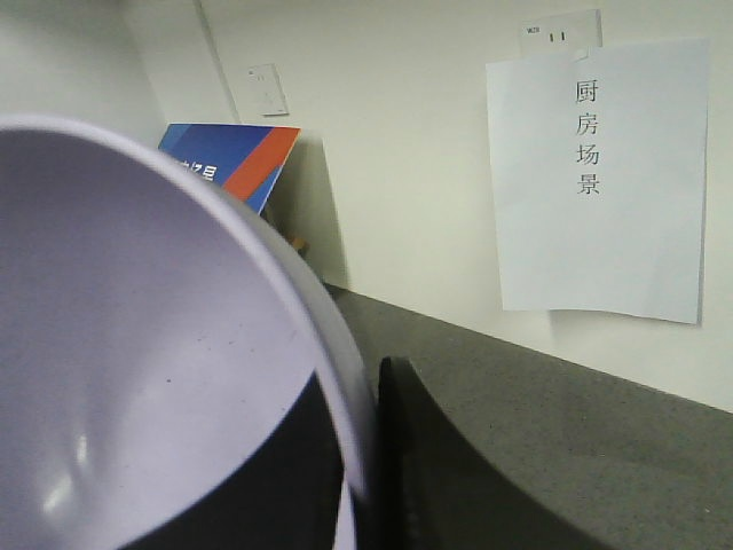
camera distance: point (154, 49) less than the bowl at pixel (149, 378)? No.
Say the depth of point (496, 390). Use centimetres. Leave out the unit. 77.6
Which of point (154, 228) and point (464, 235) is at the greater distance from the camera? point (464, 235)
